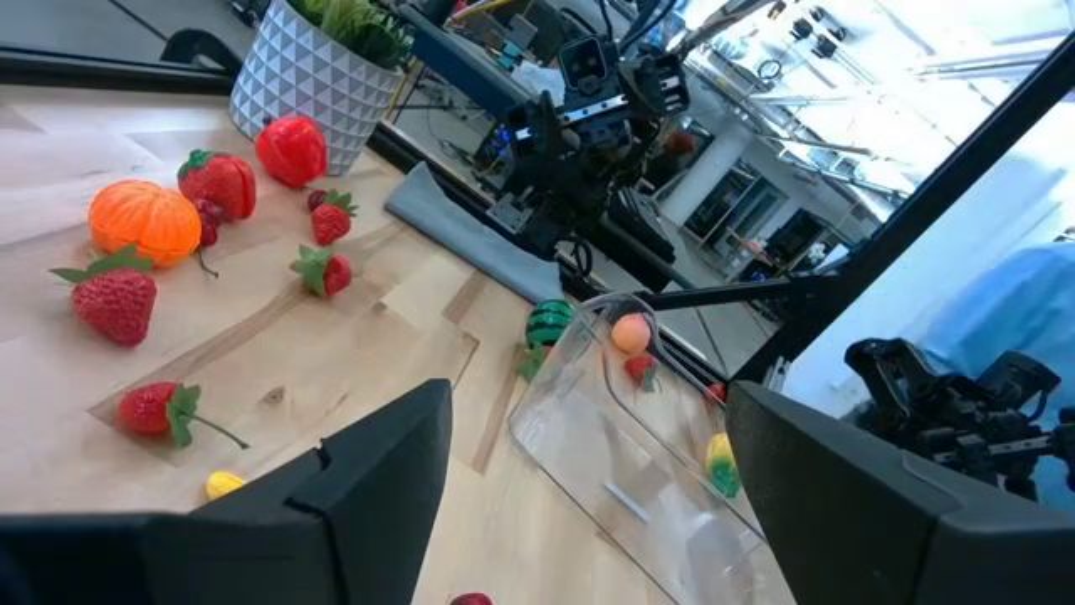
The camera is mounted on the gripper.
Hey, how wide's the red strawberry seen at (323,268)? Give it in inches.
1.3 inches

